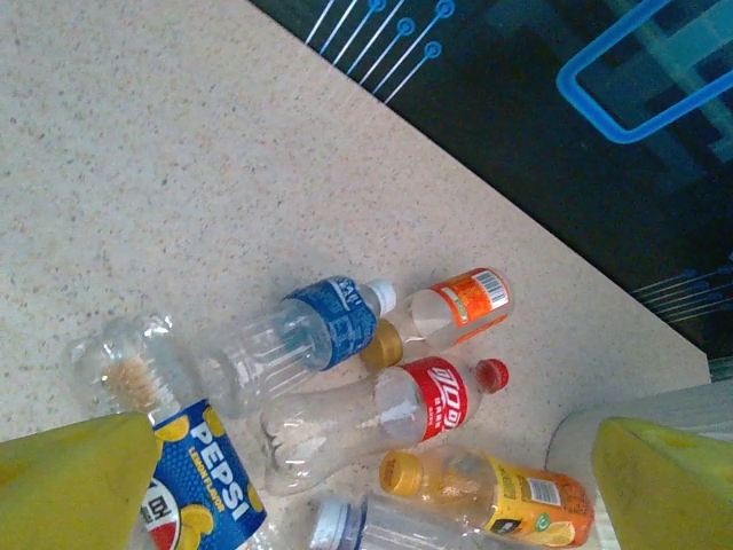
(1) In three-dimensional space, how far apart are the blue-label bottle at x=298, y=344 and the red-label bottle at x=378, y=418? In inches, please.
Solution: About 3.2 in
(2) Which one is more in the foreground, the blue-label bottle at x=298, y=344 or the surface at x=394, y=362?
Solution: The blue-label bottle at x=298, y=344
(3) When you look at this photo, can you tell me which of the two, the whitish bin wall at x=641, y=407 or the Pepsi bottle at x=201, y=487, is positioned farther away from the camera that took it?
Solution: The whitish bin wall
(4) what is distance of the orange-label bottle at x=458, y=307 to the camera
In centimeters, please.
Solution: About 38.6 cm
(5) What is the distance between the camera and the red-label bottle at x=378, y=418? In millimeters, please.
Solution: About 315 mm
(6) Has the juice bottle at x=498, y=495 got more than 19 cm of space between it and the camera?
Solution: Yes
